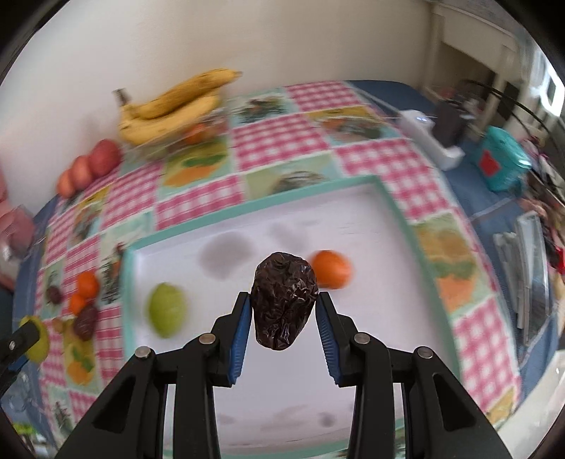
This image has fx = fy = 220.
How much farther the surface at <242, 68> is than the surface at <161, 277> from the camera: eleven centimetres.
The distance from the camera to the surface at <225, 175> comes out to twenty-six centimetres.
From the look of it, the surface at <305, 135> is twenty-eight centimetres from the camera.
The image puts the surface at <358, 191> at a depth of twenty-two centimetres.
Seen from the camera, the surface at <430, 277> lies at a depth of sixteen centimetres.
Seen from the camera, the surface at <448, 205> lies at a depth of twenty-one centimetres.
